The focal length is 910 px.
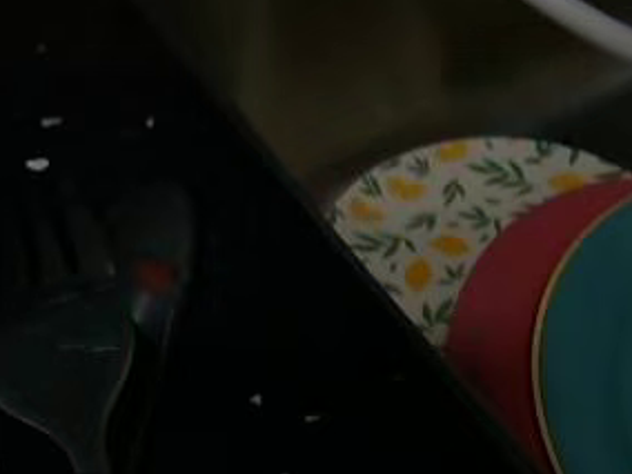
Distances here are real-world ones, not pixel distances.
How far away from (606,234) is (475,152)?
8.9 cm

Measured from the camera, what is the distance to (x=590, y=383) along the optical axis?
0.352m

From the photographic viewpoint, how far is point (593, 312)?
36.6 cm

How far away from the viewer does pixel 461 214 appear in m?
0.429

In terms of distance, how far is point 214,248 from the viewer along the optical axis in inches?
5.75

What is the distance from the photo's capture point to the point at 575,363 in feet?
1.165

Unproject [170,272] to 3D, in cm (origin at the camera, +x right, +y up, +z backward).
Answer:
(-2.3, -0.6, -14.2)

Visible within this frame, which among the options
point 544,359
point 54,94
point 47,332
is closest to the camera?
point 47,332

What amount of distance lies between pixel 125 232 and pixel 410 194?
30.1 cm

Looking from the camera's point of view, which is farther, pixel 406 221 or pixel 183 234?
pixel 406 221

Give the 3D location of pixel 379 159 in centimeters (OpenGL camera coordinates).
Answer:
(3.0, 3.7, -44.9)

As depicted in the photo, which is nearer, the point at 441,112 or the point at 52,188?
the point at 52,188

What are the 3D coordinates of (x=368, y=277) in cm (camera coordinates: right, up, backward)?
(0.8, -0.7, -14.9)

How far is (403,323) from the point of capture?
13.9 centimetres

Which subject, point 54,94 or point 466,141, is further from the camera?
point 466,141

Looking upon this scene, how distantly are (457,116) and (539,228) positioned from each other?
89 millimetres

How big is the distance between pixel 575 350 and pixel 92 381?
0.883 ft

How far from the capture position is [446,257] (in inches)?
16.32

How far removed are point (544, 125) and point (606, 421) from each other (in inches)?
6.97

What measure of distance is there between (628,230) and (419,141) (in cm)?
11.6

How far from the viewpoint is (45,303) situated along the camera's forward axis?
136mm

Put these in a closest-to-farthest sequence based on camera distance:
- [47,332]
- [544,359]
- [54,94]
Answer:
[47,332], [54,94], [544,359]

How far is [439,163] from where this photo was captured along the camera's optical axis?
0.446 m
